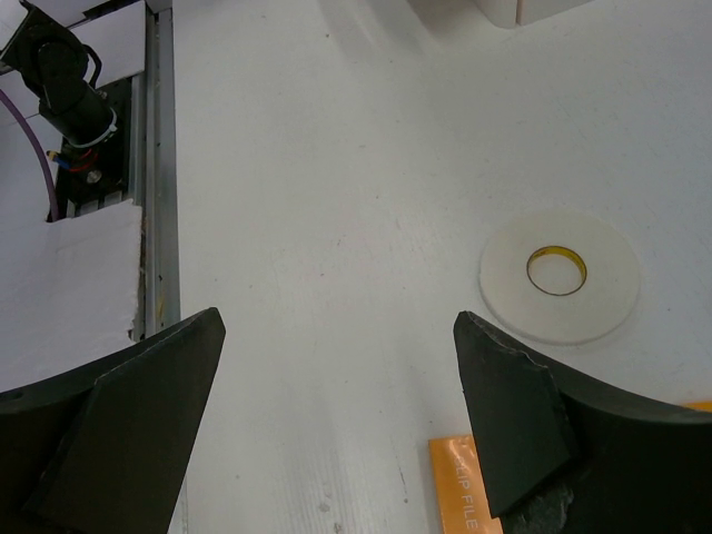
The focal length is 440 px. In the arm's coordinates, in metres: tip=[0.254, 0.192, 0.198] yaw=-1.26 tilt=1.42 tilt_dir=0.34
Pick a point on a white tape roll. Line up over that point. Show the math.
White tape roll: pixel (560, 275)
Going straight down, the gripper lands at: (398, 426)
Offset right in the image ≈ 0.126 m
Offset up in the image ≈ 0.101 m
Image right, in the arm's axes = (cos(yaw), sin(yaw)) = (cos(-1.26), sin(-1.26)) = (0.306, -0.952)
Image up, in the arm's axes = (-sin(yaw), cos(yaw)) = (0.952, 0.306)
Move = offset right * image right + offset up * image up = 0.126 * (0.306, -0.952) + 0.101 * (0.952, 0.306) = (0.135, -0.089) m
New position = tip + move = (0.254, 0.192) + (0.135, -0.089) = (0.389, 0.103) m
Distance to move = sqrt(0.135^2 + (-0.089)^2) = 0.162 m
Lined up before the move (within 0.02 m)? 0.162 >= 0.02, so no
